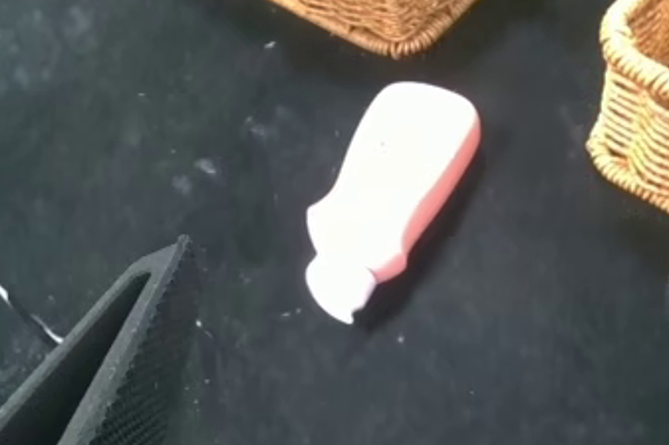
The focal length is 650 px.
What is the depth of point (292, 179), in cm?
32.7
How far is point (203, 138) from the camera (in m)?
0.353
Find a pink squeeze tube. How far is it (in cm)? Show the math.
Position in the image: (417, 134)
Edges: (318, 303), (446, 90)
Apparent size = √((446 - 318)² + (303 - 90)²) = 249 px
Actual size ≈ 11.5 cm
Depth = focal length · actual size / apparent size = 650 · 11.5 / 249 = 30.0 cm
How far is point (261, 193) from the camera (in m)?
0.327
